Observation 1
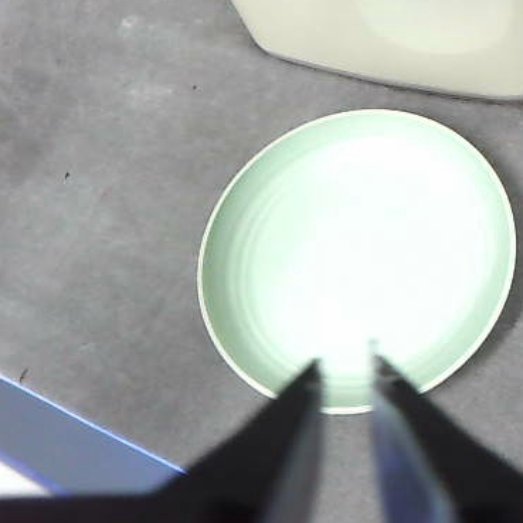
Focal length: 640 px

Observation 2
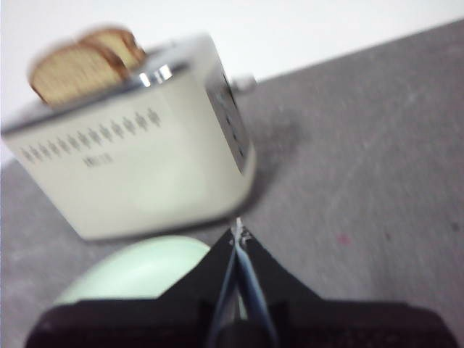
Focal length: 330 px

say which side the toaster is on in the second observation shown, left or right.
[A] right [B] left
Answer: B
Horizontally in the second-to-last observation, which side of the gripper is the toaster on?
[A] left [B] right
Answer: B
